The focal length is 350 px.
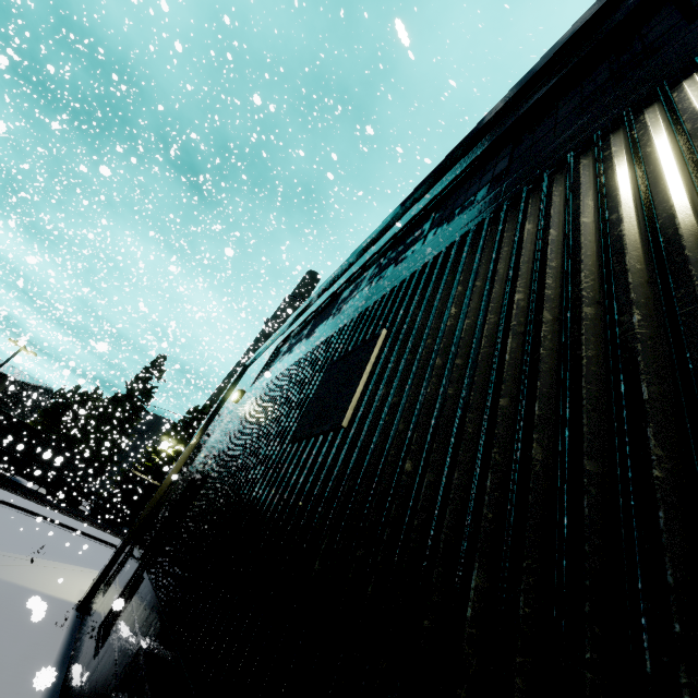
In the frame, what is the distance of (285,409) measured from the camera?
440cm

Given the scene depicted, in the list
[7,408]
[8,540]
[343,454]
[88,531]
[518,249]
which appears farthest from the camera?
[7,408]

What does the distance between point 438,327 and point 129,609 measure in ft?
18.4

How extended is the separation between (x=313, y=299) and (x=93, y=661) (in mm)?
7047

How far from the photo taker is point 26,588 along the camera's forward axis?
27.2 feet

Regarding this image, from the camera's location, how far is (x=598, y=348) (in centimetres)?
123

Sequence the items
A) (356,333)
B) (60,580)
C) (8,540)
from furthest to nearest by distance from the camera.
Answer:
1. (8,540)
2. (60,580)
3. (356,333)

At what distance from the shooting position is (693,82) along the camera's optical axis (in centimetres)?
171

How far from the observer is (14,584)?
821 centimetres

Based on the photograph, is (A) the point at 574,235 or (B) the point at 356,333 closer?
(A) the point at 574,235

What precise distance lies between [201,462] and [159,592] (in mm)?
3884

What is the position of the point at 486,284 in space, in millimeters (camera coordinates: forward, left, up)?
(2156, -852, 401)

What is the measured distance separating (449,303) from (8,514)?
25570 mm

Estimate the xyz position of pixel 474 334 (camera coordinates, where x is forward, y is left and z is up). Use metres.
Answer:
(1.92, -0.69, 0.08)

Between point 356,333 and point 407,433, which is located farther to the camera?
point 356,333

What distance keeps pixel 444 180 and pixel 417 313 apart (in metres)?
3.20

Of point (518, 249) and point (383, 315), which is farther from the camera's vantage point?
point (383, 315)

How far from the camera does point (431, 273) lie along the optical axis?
122 inches

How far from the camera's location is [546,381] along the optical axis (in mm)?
1323

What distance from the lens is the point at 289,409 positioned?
4.23 meters

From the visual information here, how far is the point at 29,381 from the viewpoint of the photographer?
4009cm

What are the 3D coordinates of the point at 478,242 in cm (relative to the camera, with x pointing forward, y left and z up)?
(266, -98, 81)

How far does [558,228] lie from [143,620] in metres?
5.30
